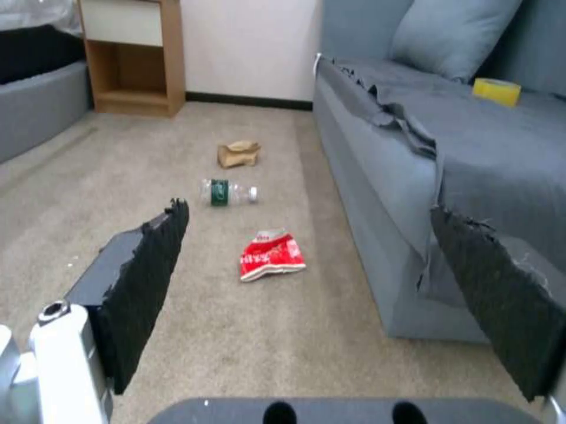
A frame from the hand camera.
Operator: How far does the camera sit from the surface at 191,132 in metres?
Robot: 1.413
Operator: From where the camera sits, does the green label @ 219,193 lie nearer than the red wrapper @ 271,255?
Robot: No
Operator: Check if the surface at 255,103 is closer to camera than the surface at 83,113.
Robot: No
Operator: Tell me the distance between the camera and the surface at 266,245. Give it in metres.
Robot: 0.737
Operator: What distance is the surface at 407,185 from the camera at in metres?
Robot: 0.484
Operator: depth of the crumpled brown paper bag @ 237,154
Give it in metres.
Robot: 1.170
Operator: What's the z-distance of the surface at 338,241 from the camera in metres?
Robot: 0.849
